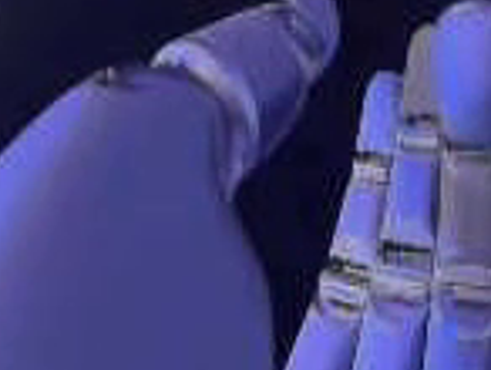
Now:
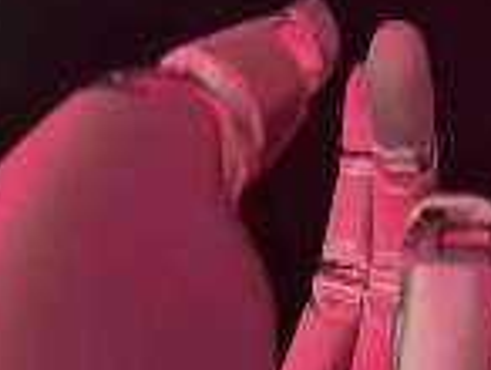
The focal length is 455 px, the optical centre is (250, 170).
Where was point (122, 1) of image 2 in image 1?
out of view
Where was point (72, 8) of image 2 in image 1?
out of view
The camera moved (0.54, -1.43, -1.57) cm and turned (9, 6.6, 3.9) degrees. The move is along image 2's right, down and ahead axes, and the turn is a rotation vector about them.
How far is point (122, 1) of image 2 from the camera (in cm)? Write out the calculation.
Match in image 1: out of view, so can't triangulate
Depth by eye ~ 125.1 cm
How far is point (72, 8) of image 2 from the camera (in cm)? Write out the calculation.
Match in image 1: out of view, so can't triangulate
Depth by eye ~ 134.5 cm
